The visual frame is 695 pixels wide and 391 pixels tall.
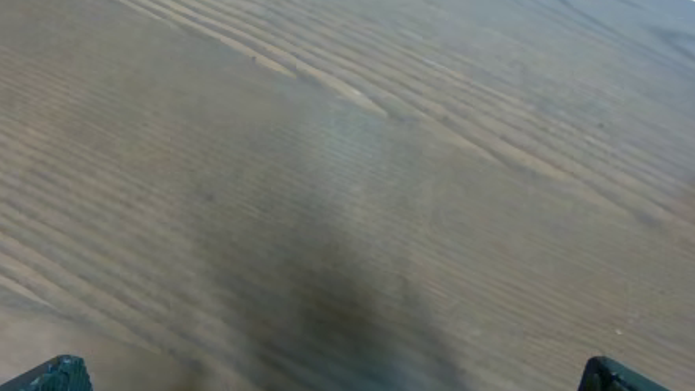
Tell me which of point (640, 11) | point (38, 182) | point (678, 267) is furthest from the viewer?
point (640, 11)

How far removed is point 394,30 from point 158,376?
0.278 meters

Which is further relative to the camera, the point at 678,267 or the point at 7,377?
the point at 678,267

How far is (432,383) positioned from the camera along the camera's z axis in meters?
0.219

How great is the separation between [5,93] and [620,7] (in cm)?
50.0

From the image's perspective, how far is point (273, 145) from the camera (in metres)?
0.274

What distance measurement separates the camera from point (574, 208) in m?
0.307

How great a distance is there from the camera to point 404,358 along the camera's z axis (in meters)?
0.222

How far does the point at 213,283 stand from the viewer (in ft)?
0.718

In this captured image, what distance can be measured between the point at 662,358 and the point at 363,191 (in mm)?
171

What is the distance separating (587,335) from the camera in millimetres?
255

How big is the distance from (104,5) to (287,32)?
113 mm

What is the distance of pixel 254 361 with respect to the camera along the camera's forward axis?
0.204 metres

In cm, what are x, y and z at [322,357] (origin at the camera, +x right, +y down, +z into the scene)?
(-1.1, 6.8, 21.3)

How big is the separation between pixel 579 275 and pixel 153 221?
0.219 meters

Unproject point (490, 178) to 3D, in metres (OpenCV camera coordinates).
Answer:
(0.083, -0.010, 0.303)

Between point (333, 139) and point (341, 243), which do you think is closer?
point (341, 243)

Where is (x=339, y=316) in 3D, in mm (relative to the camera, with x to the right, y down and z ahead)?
(-4, 53, 226)

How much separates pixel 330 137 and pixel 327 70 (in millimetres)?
58

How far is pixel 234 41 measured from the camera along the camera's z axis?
1.037 feet

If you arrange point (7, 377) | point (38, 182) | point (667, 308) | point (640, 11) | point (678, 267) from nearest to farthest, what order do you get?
point (7, 377) < point (38, 182) < point (667, 308) < point (678, 267) < point (640, 11)

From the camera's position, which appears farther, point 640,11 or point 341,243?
point 640,11

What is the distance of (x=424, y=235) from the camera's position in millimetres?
265
